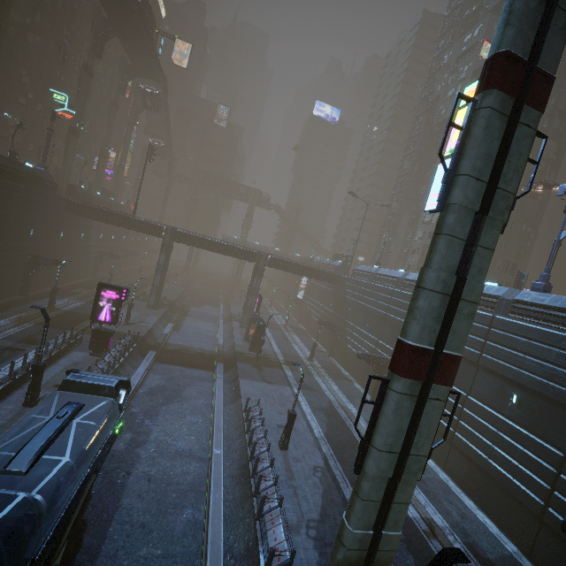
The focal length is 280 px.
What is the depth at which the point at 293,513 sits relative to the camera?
13.8 m

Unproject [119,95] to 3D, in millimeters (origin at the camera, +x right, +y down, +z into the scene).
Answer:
(-30017, -34410, 52062)

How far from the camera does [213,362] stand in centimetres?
3108

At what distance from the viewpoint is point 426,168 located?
54375mm

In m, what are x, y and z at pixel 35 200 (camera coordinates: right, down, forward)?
(-26.65, -8.92, 30.52)

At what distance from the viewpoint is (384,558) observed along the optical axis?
980 cm

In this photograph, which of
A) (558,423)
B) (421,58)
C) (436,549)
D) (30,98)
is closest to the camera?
(436,549)

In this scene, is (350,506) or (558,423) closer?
(350,506)

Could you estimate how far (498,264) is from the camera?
42.2m

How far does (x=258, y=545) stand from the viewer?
11.8 m

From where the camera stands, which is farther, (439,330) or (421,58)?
(421,58)

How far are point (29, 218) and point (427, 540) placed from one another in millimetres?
42867

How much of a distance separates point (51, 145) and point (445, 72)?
230 ft

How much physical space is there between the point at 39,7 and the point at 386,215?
64691mm

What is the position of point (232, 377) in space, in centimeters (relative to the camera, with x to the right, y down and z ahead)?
(-499, 924, 2775)

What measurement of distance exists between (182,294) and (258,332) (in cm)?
3056

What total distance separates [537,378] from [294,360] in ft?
77.6

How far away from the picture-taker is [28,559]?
22.0ft

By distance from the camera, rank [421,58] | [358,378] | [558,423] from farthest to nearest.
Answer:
[421,58] > [358,378] > [558,423]

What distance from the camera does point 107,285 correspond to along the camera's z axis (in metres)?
22.8

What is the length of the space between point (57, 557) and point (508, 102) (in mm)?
19593

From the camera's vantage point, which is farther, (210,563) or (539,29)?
(210,563)

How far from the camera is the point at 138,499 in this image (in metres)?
13.5
